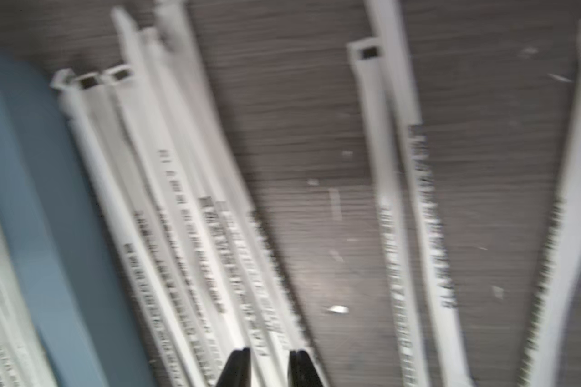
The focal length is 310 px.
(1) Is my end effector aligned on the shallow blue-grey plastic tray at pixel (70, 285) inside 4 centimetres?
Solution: No.
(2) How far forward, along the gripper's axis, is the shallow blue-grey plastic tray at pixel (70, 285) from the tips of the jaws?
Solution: About 4.5 centimetres.
